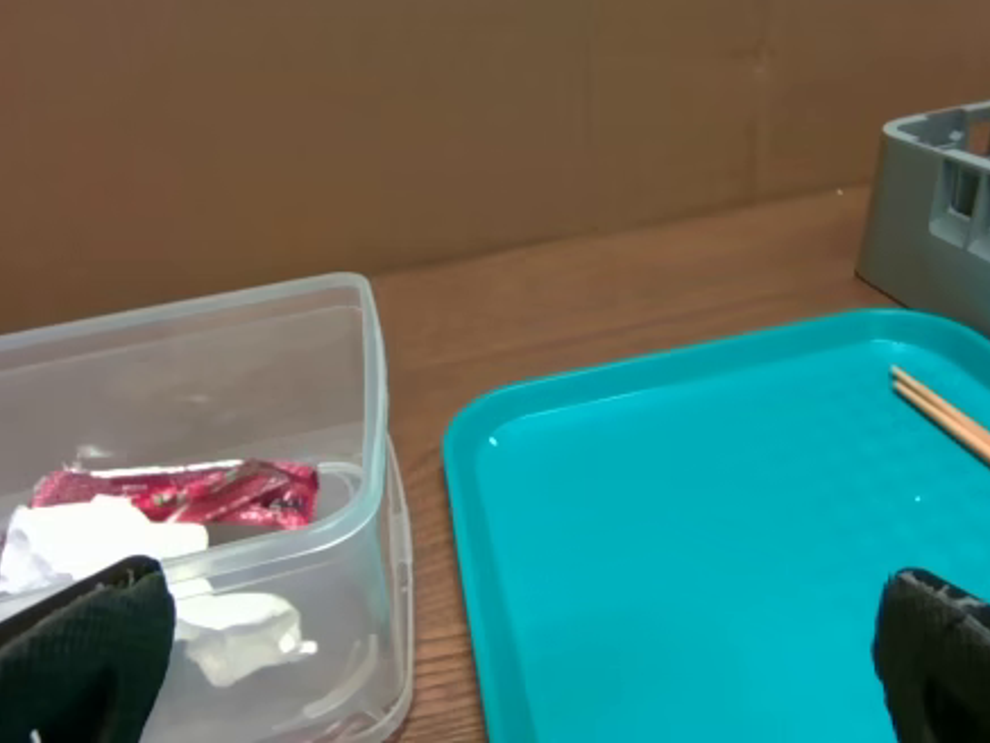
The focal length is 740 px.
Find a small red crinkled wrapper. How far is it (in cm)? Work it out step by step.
Position in the image: (232, 492)
Edges: (43, 478), (317, 497)
Size in the image = √((317 - 43)² + (497 - 478)²) = 275 px
Physical size ≈ 11.6 cm
Depth = focal length · physical size / size in the image = 740 · 11.6 / 275 = 31.2 cm
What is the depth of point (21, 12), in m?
0.475
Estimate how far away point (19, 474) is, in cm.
35.9
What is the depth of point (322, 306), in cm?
34.5
